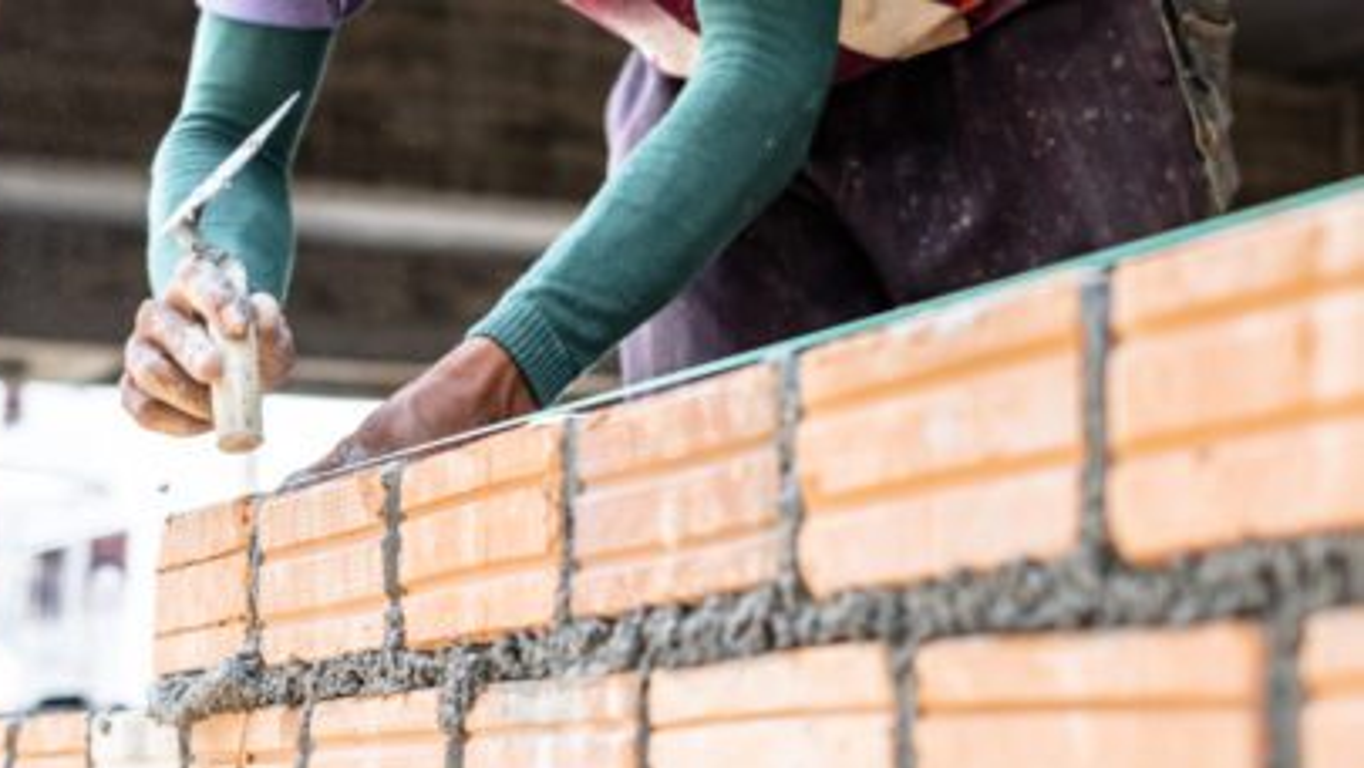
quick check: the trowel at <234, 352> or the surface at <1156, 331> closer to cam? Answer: the surface at <1156, 331>
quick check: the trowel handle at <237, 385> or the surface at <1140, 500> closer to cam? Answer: the surface at <1140, 500>
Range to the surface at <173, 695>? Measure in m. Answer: 2.262 metres
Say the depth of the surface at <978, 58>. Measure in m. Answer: 2.436 metres
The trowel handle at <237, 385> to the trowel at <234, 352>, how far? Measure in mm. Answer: 20 millimetres
